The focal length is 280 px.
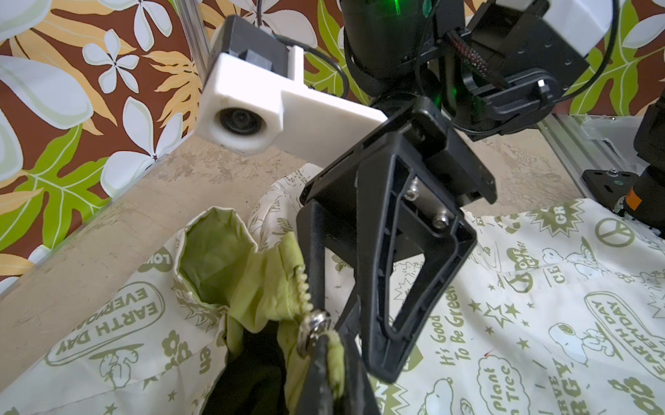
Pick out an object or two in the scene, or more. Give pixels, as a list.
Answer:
- silver slider [311, 328]

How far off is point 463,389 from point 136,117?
2.058ft

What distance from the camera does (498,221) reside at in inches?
14.33

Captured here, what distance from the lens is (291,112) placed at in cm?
14.0

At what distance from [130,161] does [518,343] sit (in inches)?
24.99

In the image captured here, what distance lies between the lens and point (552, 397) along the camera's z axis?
22.9 centimetres

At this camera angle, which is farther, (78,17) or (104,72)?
(104,72)

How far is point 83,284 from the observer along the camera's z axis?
0.342 meters

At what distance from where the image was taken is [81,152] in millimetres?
437

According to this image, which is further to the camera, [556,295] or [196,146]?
[196,146]

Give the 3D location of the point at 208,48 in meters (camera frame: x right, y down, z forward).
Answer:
(-0.289, -0.350, 0.643)

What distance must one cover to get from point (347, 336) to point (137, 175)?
1.926 ft

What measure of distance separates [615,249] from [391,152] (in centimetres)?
35.1

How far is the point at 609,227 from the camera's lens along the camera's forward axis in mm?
318

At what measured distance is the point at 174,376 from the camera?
0.686 ft

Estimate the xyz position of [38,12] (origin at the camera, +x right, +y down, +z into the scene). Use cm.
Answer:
(-39.0, -24.3, 36.4)

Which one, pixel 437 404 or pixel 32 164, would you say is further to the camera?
pixel 32 164

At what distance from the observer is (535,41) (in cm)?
16.6
